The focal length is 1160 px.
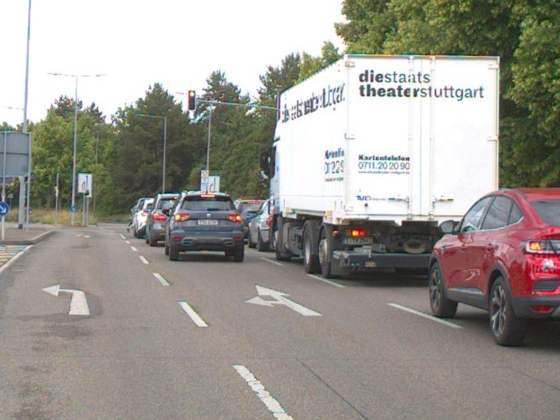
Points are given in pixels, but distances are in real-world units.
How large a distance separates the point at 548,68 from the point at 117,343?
18.1 meters

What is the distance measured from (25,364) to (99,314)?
4.17m

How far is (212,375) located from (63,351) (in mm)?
1825

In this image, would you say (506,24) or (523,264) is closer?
(523,264)

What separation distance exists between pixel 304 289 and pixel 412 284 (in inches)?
97.9

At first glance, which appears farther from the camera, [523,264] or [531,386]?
[523,264]

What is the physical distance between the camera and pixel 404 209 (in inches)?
771

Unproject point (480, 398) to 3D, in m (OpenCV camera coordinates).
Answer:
(1.47, 1.33, 8.94)

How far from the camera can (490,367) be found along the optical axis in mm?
10558

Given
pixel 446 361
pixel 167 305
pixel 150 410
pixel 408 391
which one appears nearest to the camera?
pixel 150 410

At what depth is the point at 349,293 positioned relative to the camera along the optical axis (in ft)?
59.5

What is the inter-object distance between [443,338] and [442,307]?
219cm

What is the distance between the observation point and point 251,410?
8111 mm

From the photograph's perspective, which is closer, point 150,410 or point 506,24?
point 150,410

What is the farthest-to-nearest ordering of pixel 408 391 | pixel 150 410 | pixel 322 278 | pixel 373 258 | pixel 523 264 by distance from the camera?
pixel 322 278 > pixel 373 258 > pixel 523 264 > pixel 408 391 > pixel 150 410

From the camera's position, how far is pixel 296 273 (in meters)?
22.4

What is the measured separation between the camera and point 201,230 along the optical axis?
2594 centimetres

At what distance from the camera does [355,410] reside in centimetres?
832

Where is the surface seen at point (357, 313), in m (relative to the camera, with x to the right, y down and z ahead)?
(0.97, 1.25, 15.13)

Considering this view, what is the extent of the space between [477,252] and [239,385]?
4874 millimetres

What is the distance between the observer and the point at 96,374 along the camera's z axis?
9609 mm

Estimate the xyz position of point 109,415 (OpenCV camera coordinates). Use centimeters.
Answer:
(-115, 132, 777)

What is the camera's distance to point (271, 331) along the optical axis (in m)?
12.9
